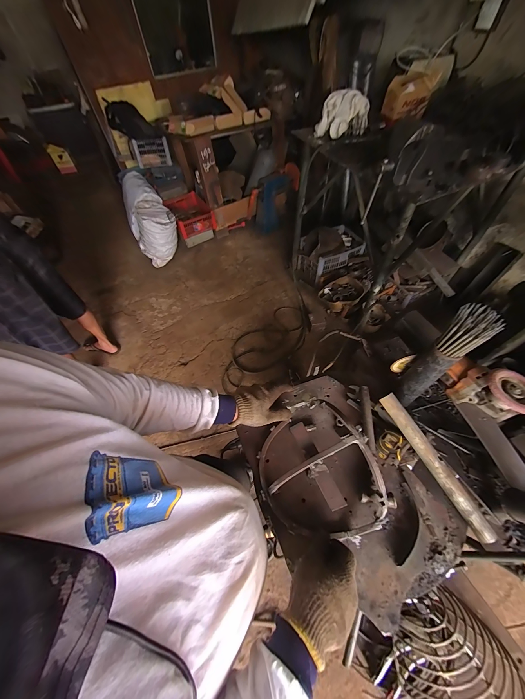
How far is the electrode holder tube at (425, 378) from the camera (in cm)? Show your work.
Edges: (404, 407), (459, 358)
Actual size: about 15.4 cm
Size in pixels = sqrt((459 - 404)^2 + (407 - 358)^2) = 74 px
Focal length: about 250 px
Distance from the camera = focal length * actual size / size in pixels = 250 * 15.4 / 74 = 52.0 cm
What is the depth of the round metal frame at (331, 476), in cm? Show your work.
Edges: (323, 399), (323, 535)
Actual size: about 25.4 cm
Size in pixels = 535 - 399 = 136 px
Distance from the camera = focal length * actual size / size in pixels = 250 * 25.4 / 136 = 46.7 cm
